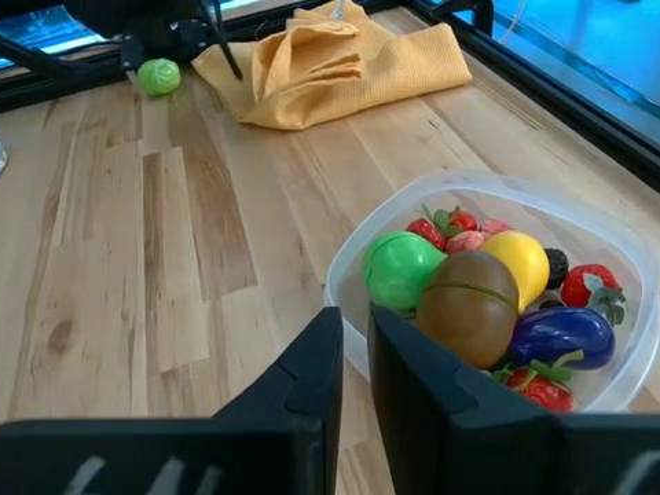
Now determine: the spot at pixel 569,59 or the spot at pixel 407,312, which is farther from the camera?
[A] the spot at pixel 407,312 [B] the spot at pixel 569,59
B

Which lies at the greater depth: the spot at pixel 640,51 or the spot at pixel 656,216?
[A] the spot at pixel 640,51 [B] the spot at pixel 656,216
A

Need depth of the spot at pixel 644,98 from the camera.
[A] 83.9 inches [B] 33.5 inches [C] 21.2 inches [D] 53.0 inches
A

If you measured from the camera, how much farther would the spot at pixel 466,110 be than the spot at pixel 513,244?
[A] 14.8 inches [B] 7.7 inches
B

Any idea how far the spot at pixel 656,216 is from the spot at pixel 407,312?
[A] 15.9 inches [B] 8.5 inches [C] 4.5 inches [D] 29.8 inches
B

